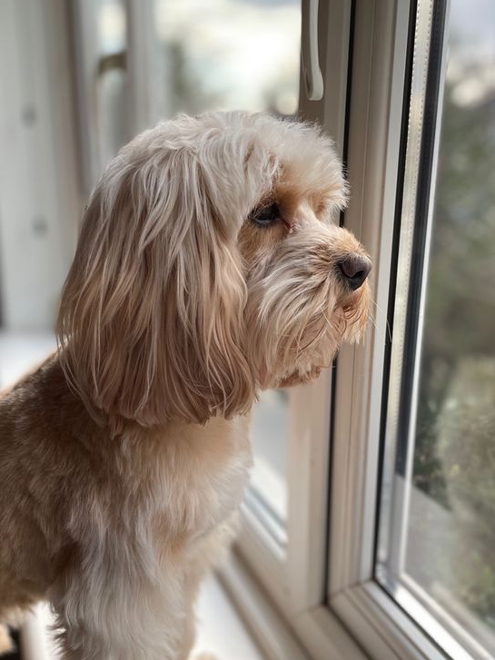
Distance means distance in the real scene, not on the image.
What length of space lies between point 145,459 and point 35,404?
122 mm

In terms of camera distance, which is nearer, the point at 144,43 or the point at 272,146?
the point at 272,146

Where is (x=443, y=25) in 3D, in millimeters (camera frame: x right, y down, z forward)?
(175, -270, 619)

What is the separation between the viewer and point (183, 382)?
522 millimetres

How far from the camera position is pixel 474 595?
936 millimetres

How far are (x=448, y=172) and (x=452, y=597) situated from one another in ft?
4.05

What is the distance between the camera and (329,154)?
59cm

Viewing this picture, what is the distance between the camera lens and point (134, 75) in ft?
4.36

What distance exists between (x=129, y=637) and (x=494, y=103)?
66.3 inches

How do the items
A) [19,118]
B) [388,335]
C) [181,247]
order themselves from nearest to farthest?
[181,247], [388,335], [19,118]

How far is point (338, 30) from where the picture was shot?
618mm

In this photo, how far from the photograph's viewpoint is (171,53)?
56.7 inches

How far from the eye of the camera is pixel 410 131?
629mm

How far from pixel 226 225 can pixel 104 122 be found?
1101 millimetres

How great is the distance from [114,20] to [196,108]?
30 centimetres

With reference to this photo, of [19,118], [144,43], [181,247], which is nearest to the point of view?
[181,247]

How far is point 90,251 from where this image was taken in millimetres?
536

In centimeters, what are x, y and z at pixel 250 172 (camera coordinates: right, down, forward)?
(0, -13, 55)

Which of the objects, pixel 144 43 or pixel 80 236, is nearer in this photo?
pixel 80 236

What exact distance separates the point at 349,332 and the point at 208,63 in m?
0.99

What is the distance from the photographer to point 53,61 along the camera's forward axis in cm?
166

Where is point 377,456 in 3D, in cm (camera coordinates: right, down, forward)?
(14, 14, 73)

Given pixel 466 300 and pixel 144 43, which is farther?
pixel 466 300
